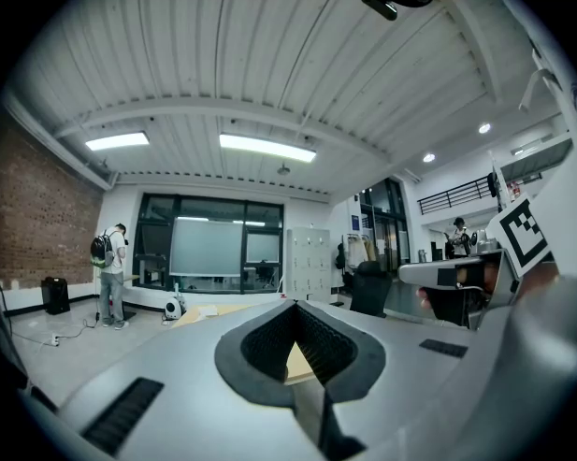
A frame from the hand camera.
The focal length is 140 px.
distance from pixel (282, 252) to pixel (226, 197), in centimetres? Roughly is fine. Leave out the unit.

191

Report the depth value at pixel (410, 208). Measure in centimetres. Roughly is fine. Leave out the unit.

541

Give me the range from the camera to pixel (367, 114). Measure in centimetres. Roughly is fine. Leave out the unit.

131

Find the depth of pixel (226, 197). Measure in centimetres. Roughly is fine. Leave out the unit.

324

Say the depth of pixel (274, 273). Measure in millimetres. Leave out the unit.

3385

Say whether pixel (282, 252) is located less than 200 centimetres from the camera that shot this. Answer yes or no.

No.

